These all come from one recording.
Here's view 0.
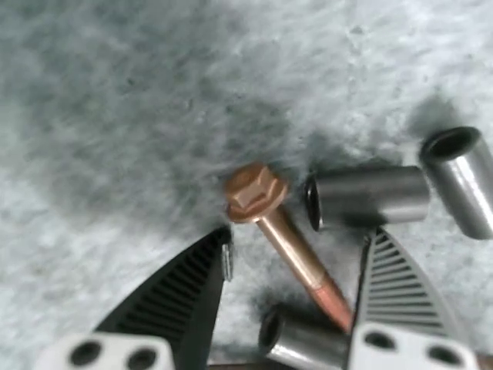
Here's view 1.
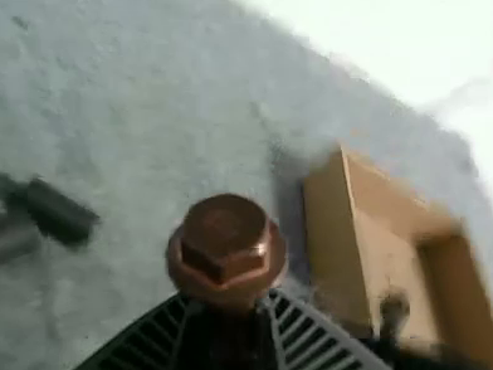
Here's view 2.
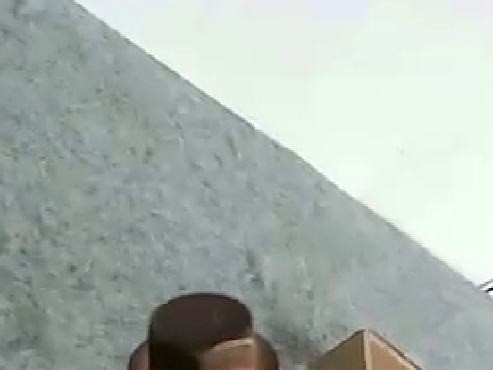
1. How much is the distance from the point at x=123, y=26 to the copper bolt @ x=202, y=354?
about 40.7 cm
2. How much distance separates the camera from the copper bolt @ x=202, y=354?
about 10.6 cm
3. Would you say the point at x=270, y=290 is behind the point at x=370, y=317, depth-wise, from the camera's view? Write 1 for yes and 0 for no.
0
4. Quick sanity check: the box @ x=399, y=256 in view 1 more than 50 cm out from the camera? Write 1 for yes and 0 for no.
0
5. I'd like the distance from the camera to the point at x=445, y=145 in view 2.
about 62.0 cm
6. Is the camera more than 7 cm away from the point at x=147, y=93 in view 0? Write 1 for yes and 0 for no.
1
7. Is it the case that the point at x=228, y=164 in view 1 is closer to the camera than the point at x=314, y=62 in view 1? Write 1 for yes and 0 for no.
1
